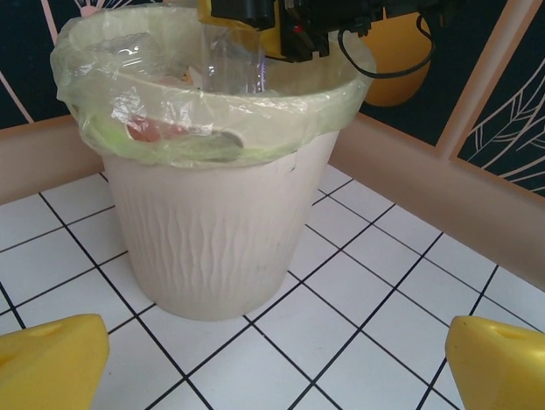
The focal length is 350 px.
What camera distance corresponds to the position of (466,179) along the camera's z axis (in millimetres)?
633

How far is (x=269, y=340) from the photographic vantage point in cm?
41.9

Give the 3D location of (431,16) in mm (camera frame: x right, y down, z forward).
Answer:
(123, -145, 265)

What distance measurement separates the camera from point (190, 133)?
23.2cm

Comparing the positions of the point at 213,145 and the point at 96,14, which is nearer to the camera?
the point at 213,145

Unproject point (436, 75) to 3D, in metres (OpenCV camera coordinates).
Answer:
(0.288, -0.227, 0.606)

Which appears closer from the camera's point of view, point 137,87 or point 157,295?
point 137,87

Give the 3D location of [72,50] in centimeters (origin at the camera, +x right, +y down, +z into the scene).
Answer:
(-13.9, -10.7, 23.8)

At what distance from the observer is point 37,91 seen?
19.45 inches

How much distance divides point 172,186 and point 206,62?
0.121m

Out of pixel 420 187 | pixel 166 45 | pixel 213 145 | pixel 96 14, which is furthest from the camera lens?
pixel 420 187

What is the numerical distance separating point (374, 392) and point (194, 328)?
22.1 centimetres

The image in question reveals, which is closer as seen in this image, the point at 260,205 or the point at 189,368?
the point at 260,205

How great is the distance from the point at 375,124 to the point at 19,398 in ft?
2.394

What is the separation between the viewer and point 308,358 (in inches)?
16.07

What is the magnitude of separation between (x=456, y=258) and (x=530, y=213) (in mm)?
149

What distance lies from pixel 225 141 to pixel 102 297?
30.6 centimetres

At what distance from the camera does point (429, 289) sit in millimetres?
519

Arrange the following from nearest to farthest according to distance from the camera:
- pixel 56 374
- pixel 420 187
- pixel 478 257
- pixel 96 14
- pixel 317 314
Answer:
pixel 56 374 < pixel 96 14 < pixel 317 314 < pixel 478 257 < pixel 420 187

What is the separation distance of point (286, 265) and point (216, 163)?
8.80 inches

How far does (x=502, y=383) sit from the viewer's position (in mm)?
73

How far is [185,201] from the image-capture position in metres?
0.287

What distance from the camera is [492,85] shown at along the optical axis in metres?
0.554
